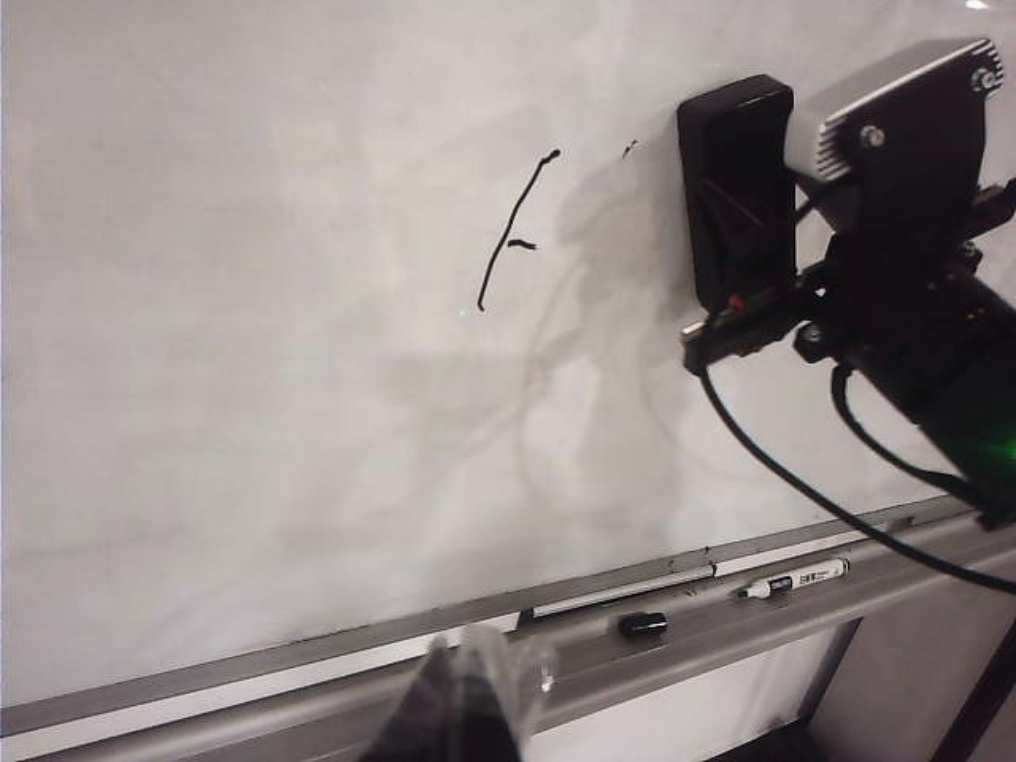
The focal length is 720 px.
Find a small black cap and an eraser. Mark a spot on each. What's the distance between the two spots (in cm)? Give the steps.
Small black cap: pixel (643, 626), depth ≈ 53.0 cm
Eraser: pixel (735, 192), depth ≈ 36.6 cm
Difference in the image plane ≈ 27.5 cm
Depth difference = 53.0 − 36.6 = 16.4 cm
Straight-line distance = √(difference in the image plane² + depth difference²) = √(27.5² + 16.4²) = 32.0 cm
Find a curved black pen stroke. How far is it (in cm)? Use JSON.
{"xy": [507, 230], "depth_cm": 34.6}
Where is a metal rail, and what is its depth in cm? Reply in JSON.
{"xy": [319, 669], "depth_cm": 41.9}
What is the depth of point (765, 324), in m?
0.31
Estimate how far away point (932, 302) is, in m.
0.28
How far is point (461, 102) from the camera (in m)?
0.30
